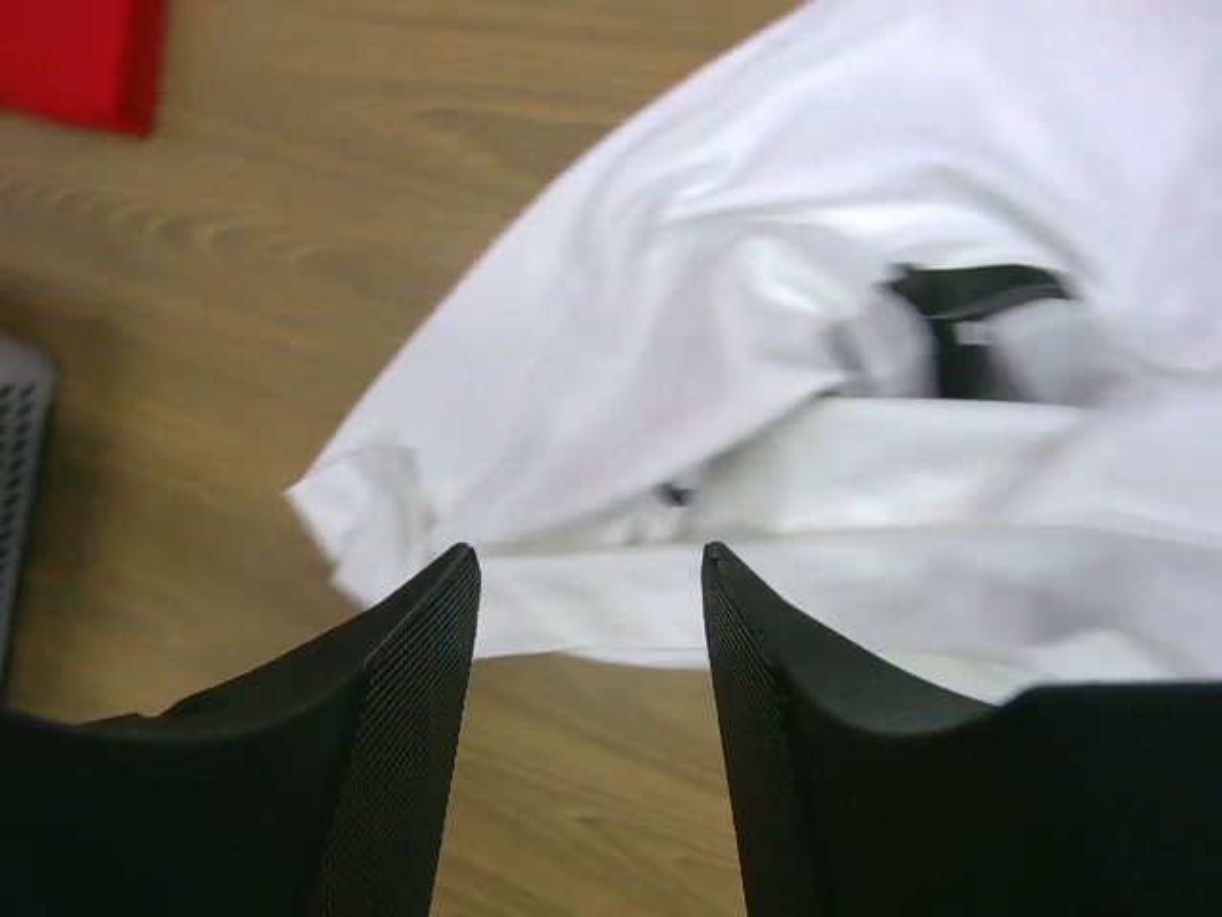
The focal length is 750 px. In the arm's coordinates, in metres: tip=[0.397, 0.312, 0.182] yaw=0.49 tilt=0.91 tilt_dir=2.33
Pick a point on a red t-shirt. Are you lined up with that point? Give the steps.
Red t-shirt: pixel (79, 58)
Spot straight below the gripper: (731, 506)
Gap right in the image ≈ -0.328 m
Gap up in the image ≈ 0.226 m
Image right, in the arm's axes = (cos(yaw), sin(yaw)) = (cos(0.49), sin(0.49)) = (0.882, 0.471)
Image up, in the arm's axes = (-sin(yaw), cos(yaw)) = (-0.471, 0.882)
Move = gap right × image right + gap up × image up = -0.328 × (0.882, 0.471) + 0.226 × (-0.471, 0.882) = (-0.396, 0.045) m
New position = tip + move = (0.397, 0.312) + (-0.396, 0.045) = (0.001, 0.357) m
Distance to move = √((-0.396)² + 0.045²) = 0.399 m
Lined up (within 0.02 m)? 0.399 ≥ 0.02, so no
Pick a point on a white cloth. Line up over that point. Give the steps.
White cloth: pixel (652, 333)
Spot straight below the gripper: (731, 506)
Gap right in the image ≈ -0.032 m
Gap up in the image ≈ 0.072 m
Image right, in the arm's axes = (cos(yaw), sin(yaw)) = (cos(0.49), sin(0.49)) = (0.882, 0.471)
Image up, in the arm's axes = (-sin(yaw), cos(yaw)) = (-0.471, 0.882)
Move = gap right × image right + gap up × image up = -0.032 × (0.882, 0.471) + 0.072 × (-0.471, 0.882) = (-0.062, 0.048) m
New position = tip + move = (0.397, 0.312) + (-0.062, 0.048) = (0.335, 0.360) m
Distance to move = √((-0.062)² + 0.048²) = 0.078 m
Lined up before moving (within 0.02 m)? 0.078 ≥ 0.02, so no
